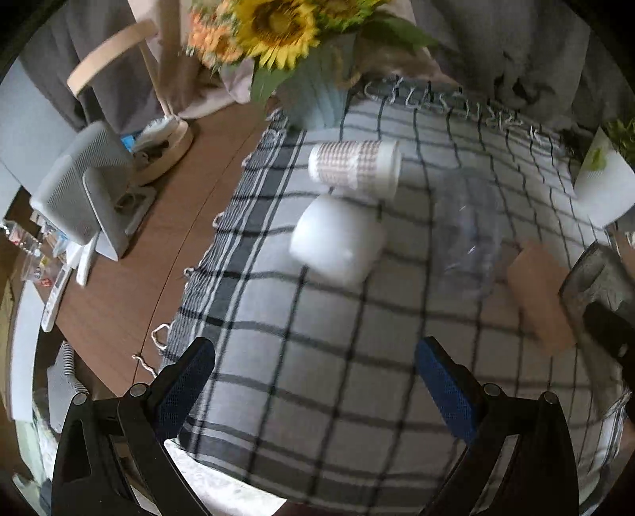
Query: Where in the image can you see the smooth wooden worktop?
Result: (159, 254)
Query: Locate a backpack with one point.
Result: This image doesn't seem to have a backpack in it.
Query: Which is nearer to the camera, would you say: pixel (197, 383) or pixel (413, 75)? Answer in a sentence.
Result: Of the two, pixel (197, 383) and pixel (413, 75), the one nearest the camera is pixel (197, 383).
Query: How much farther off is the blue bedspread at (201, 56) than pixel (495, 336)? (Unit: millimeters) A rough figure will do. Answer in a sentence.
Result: I can't spot any blue bedspread.
